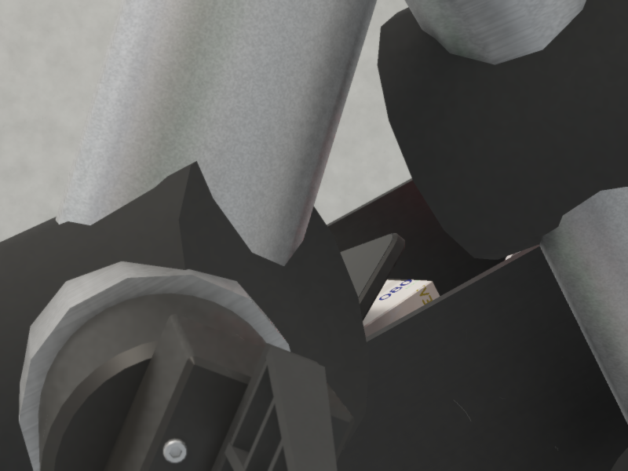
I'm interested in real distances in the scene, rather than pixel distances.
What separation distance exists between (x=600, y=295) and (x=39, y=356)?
0.712 feet

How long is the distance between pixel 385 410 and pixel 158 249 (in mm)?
246

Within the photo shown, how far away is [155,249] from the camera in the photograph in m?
0.397

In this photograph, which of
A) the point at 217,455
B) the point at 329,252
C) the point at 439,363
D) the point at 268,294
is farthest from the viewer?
the point at 439,363

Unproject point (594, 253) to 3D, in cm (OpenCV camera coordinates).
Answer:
(10.0, 0.7, 49.6)

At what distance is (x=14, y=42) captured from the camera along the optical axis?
3.520 metres

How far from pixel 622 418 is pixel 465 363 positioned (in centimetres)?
7.9

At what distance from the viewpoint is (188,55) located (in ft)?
1.359

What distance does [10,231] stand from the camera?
3.644 metres

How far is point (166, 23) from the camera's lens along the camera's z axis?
0.418 metres

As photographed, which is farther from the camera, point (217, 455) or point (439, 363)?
point (439, 363)

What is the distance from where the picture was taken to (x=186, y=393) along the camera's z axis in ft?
0.944

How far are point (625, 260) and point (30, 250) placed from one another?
20.6 centimetres

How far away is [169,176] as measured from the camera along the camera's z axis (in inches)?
16.31

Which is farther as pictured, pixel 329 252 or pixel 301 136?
pixel 329 252

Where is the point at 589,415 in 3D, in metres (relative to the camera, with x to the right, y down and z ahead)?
(0.125, 0.082, 0.633)

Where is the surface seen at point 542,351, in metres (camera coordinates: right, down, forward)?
(0.102, 0.052, 0.625)

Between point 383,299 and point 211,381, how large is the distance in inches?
20.12

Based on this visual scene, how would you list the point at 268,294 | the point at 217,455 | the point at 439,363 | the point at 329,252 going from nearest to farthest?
the point at 217,455
the point at 268,294
the point at 329,252
the point at 439,363

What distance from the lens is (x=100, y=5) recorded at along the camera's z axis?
3.491m

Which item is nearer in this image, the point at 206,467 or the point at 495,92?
the point at 206,467

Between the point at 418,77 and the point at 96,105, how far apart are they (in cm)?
11.9

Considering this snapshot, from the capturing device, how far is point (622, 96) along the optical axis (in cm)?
45.6
